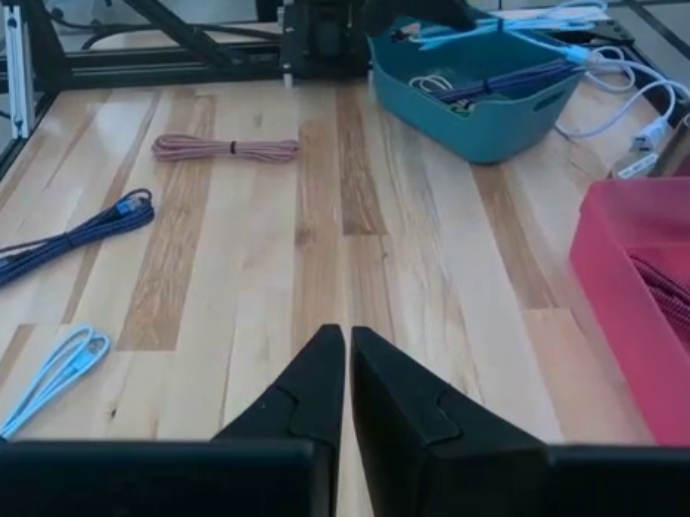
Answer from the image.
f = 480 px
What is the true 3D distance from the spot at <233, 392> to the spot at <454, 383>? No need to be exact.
The spot at <454, 383> lies at a distance from the spot at <233, 392> of about 15 cm.
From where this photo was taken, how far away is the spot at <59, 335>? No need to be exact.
The spot at <59, 335> lies at roughly 36 cm from the camera.
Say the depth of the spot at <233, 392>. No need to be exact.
The distance from the camera to the spot at <233, 392> is 33 cm.
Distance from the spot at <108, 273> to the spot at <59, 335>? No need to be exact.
Going straight from the spot at <59, 335> to the spot at <108, 273> covers 7 cm.
